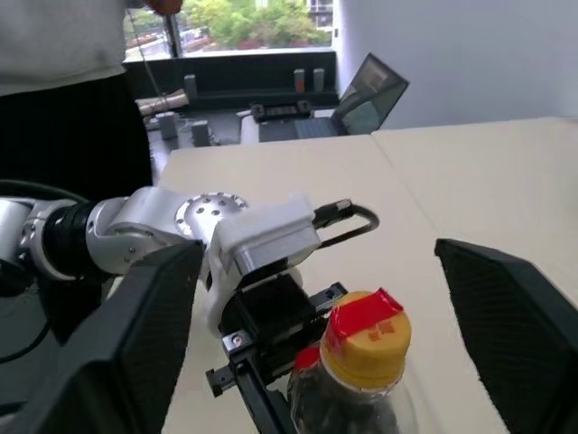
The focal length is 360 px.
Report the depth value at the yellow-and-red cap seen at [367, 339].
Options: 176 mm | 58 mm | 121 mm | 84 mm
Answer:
121 mm
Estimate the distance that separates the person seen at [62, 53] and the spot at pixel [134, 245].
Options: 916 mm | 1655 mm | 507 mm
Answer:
507 mm
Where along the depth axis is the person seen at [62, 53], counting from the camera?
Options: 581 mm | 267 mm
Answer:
581 mm
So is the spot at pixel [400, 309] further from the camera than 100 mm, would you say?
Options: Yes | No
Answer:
Yes
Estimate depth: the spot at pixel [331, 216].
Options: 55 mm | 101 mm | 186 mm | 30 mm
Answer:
186 mm
